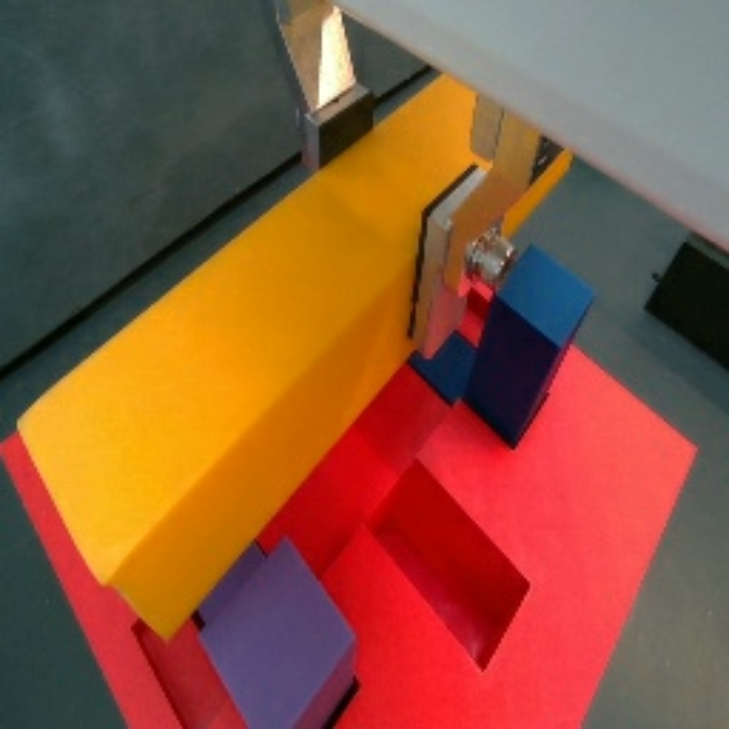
Camera-wise, the spot at pixel <383, 112> or the spot at pixel <177, 138>, which is closer?
=> the spot at pixel <177, 138>
Of the spot at pixel <536, 303> and the spot at pixel <49, 163>, which one is farther from the camera?
=> the spot at pixel <49, 163>
distance camera the spot at pixel <699, 650>
=> ~8.7 inches
I want to know how far the spot at pixel <177, 138> is from the spot at pixel <459, 252>.
=> ~11.5 inches
How far is the spot at pixel <49, 163> located from the spot at pixel <699, 650>?
=> ~16.8 inches
Can you tell how far the spot at pixel <459, 252> is from the camera?
=> ~4.2 inches
